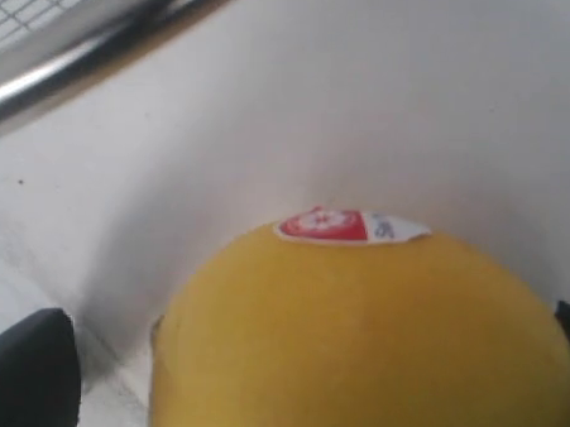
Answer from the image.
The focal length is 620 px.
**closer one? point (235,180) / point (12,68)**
point (12,68)

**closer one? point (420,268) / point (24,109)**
point (24,109)

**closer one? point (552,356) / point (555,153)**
point (552,356)

